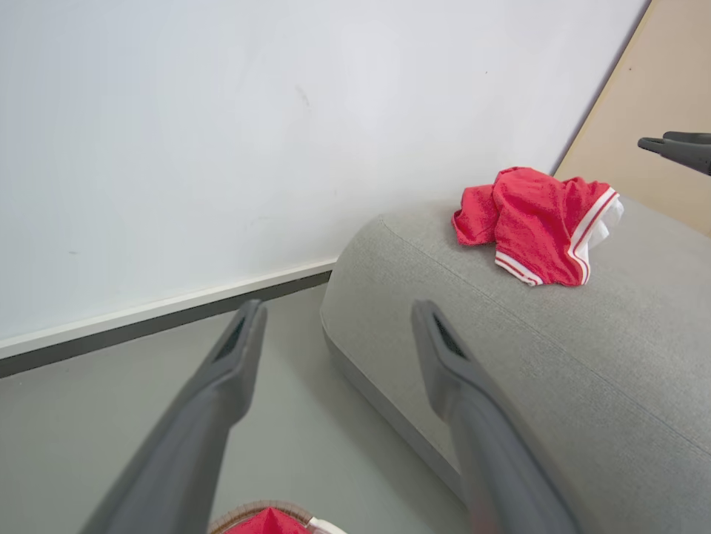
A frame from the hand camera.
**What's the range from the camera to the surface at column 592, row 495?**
13.8 inches

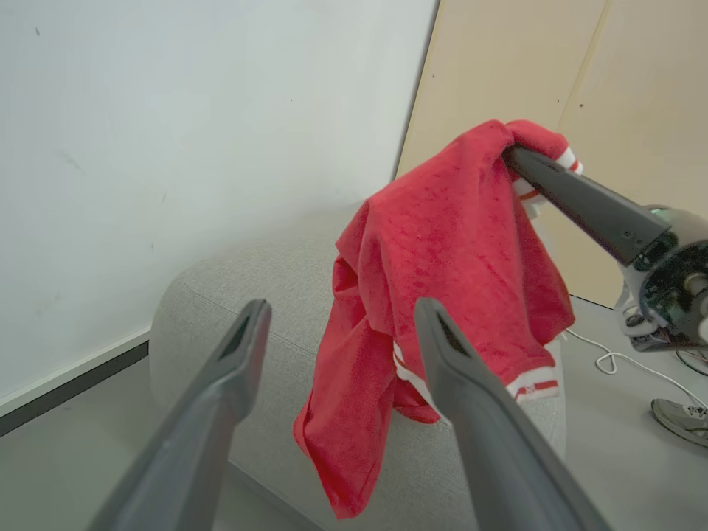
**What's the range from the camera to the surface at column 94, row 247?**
22.7 inches

